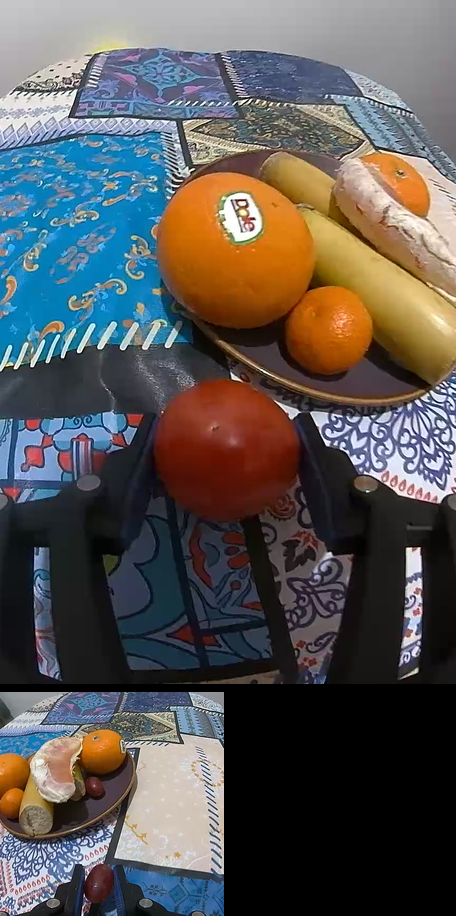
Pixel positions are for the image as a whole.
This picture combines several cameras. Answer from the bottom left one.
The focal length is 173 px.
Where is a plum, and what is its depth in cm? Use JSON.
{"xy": [99, 887], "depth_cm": 11.0}
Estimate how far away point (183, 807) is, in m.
0.174
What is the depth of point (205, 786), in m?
0.183
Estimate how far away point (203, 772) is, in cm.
19.5
